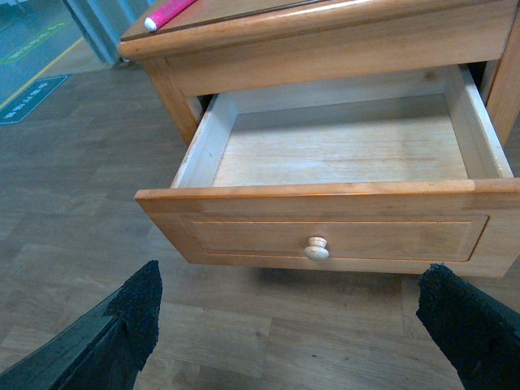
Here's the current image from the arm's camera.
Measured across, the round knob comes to 2.0 cm.
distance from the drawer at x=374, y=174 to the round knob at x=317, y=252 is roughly 15.4 cm
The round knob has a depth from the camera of 31.3 cm.
